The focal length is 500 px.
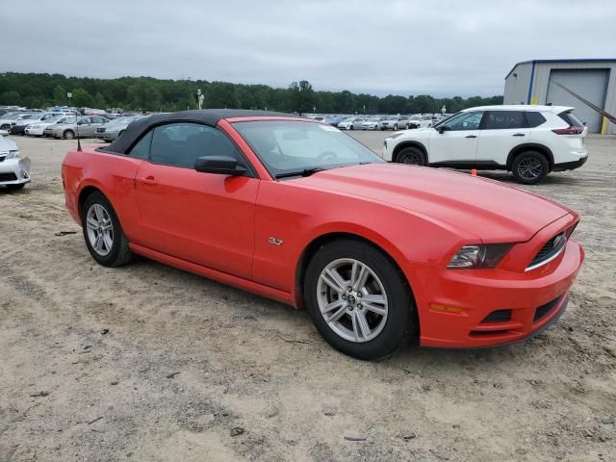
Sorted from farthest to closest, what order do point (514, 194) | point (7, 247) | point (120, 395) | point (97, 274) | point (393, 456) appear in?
point (7, 247)
point (97, 274)
point (514, 194)
point (120, 395)
point (393, 456)

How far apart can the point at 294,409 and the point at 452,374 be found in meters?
1.00

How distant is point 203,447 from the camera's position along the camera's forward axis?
2.34 meters

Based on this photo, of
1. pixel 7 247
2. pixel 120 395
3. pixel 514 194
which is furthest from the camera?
pixel 7 247

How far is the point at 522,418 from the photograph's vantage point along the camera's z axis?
8.41 feet

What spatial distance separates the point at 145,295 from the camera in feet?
13.6

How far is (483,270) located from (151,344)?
85.3 inches

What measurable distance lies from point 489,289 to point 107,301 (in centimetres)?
295

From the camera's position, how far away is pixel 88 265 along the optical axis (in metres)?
4.95

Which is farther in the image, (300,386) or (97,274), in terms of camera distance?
(97,274)

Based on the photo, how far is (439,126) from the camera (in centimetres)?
1163

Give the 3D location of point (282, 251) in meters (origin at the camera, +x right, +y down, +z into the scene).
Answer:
(-0.17, 0.14, 3.31)

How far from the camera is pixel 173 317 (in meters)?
3.75

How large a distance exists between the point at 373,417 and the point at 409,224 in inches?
41.2

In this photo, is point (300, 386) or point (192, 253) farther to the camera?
point (192, 253)

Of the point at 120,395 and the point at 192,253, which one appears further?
the point at 192,253

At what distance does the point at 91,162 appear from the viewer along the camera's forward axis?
478 centimetres

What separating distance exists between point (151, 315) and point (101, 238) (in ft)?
4.71

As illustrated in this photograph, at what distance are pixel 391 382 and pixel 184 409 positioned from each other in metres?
1.16

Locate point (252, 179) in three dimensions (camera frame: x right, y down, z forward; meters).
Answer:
(-0.39, -0.36, 3.50)

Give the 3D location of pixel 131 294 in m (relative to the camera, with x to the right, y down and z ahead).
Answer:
(-1.49, 0.53, 4.19)

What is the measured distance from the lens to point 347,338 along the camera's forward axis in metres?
3.12

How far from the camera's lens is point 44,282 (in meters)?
4.47
